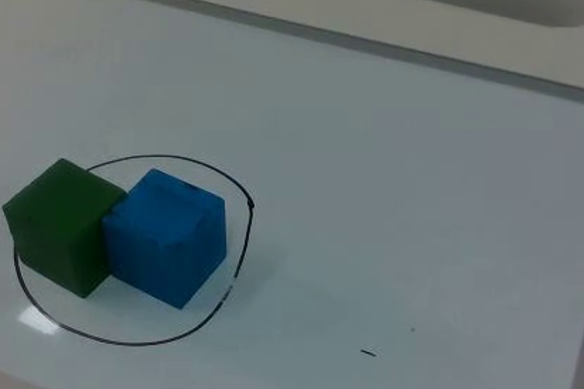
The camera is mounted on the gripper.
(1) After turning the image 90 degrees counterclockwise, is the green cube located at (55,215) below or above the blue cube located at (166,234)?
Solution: below
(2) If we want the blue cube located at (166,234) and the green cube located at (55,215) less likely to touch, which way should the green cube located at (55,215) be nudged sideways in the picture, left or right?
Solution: left
